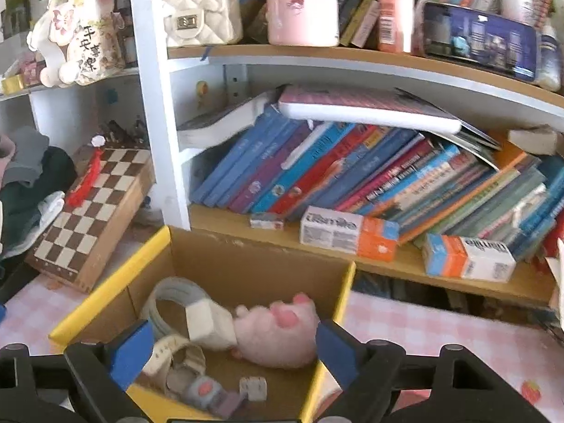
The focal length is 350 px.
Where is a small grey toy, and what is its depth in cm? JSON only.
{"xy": [203, 391], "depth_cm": 30.8}
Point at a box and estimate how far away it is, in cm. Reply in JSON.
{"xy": [106, 301], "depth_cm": 34.7}
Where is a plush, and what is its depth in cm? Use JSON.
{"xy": [277, 333], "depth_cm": 33.6}
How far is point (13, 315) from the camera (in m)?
0.47
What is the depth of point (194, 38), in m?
0.40
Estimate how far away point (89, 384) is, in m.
0.07
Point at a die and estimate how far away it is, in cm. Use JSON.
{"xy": [254, 387], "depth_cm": 32.9}
